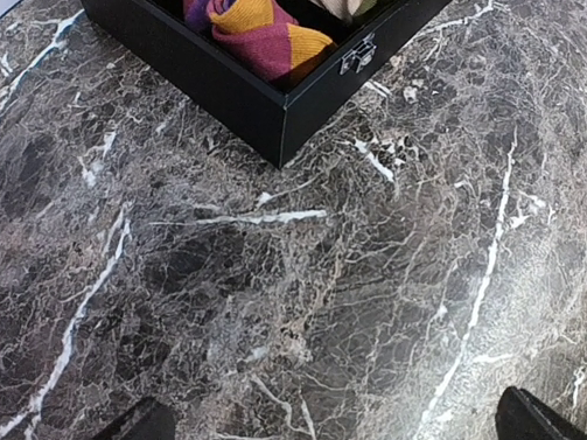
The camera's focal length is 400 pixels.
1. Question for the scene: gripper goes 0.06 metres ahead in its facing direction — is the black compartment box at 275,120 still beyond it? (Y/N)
Y
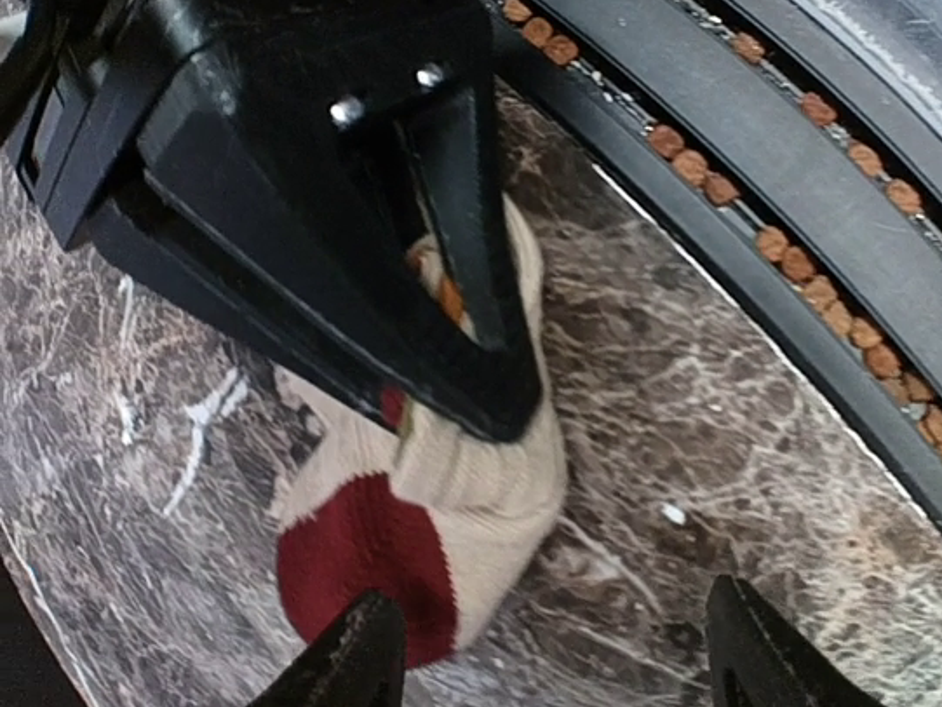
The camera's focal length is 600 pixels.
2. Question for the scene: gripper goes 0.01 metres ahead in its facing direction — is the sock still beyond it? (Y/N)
Y
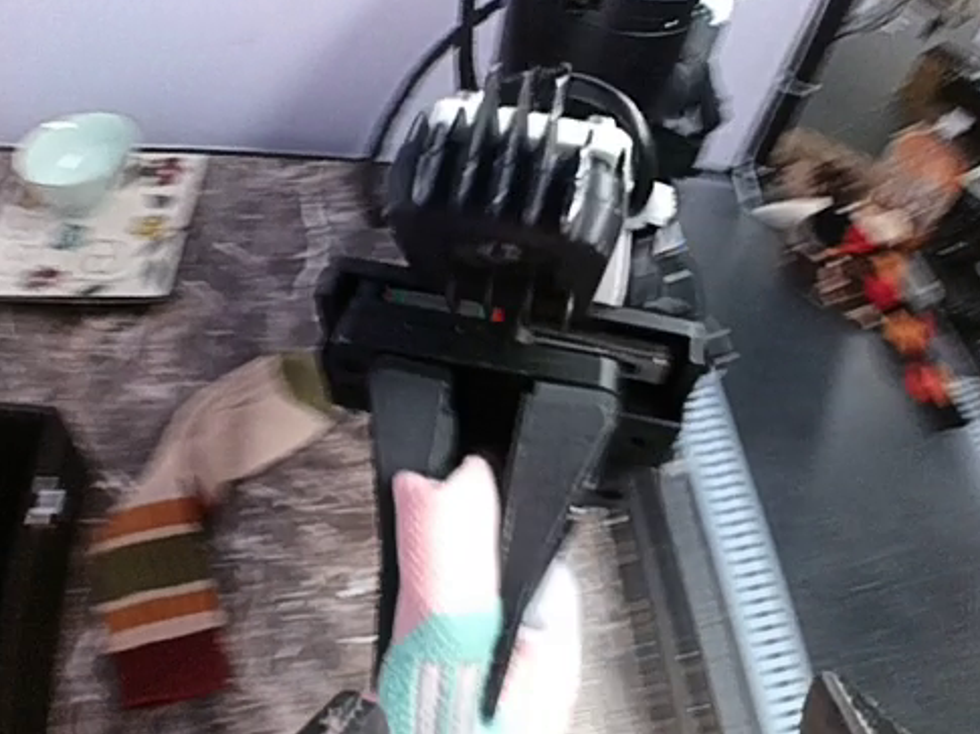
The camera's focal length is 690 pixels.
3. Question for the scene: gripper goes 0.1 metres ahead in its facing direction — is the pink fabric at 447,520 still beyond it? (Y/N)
N
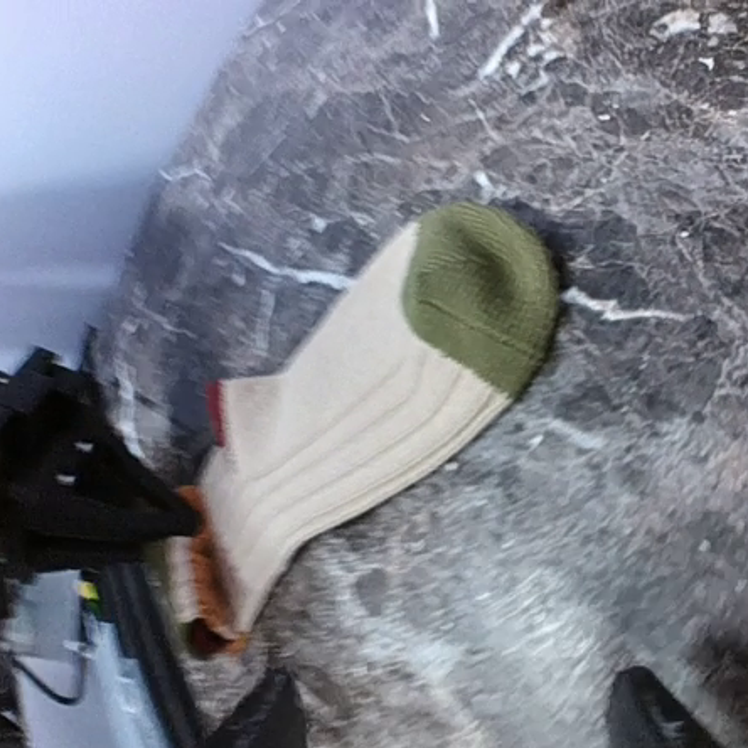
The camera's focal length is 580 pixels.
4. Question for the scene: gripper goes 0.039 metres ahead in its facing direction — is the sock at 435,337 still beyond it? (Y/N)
Y
